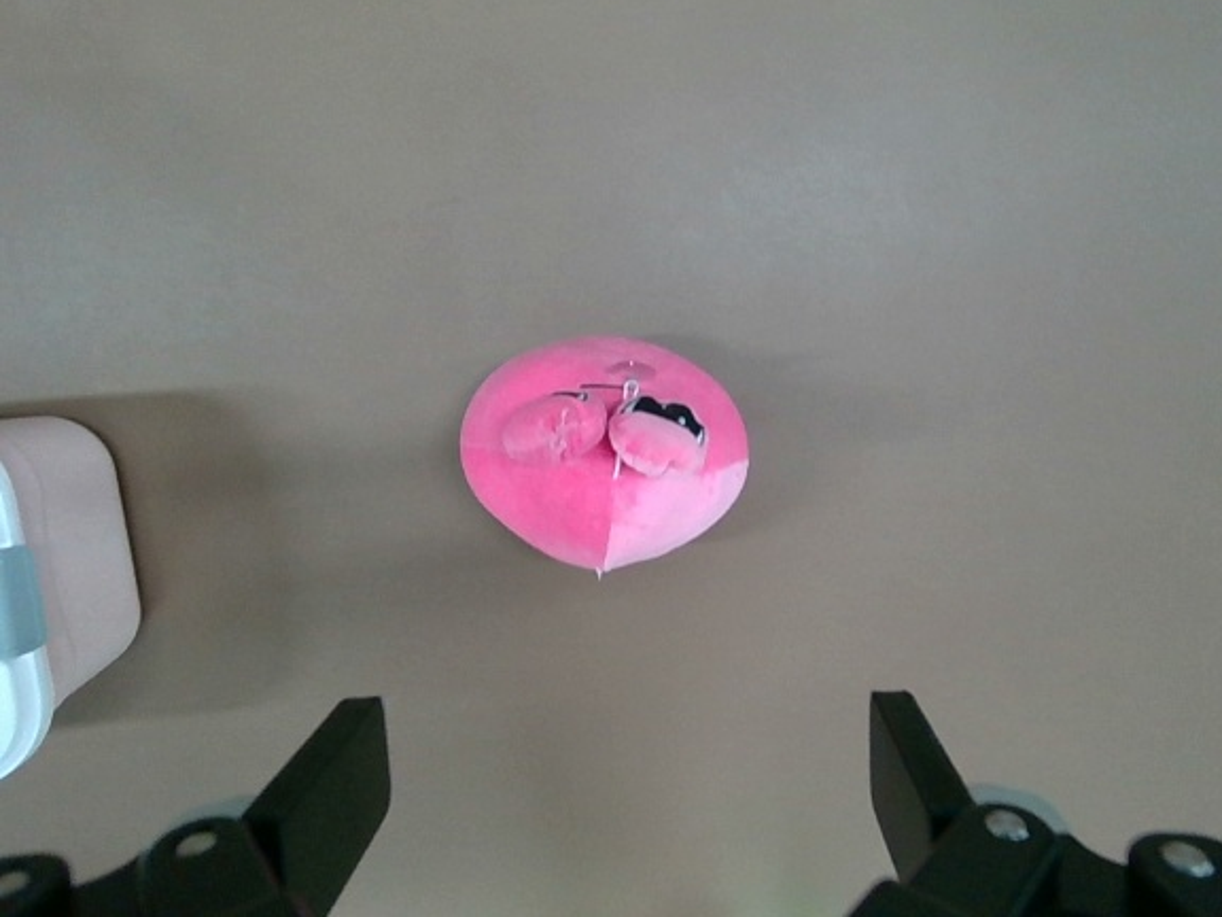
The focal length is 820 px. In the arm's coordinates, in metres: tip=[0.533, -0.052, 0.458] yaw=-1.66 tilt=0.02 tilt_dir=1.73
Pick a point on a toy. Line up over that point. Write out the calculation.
Toy: at (605, 457)
Spot straight below the gripper: (670, 458)
Offset right in the picture ≈ -0.038 m
Offset up in the picture ≈ -0.004 m
Picture right, in the arm's axes = (cos(yaw), sin(yaw)) = (cos(-1.66), sin(-1.66)) = (-0.089, -0.996)
Picture up, in the arm's axes = (-sin(yaw), cos(yaw)) = (0.996, -0.089)
Move = offset right × picture right + offset up × picture up = -0.038 × (-0.089, -0.996) + (-0.004) × (0.996, -0.089) = (-0.001, 0.038) m
New position = tip + move = (0.533, -0.052) + (-0.001, 0.038) = (0.532, -0.014) m
Distance to move = √((-0.001)² + 0.038²) = 0.038 m
Lined up before moving (within 0.02 m)? 0.038 ≥ 0.02, so no
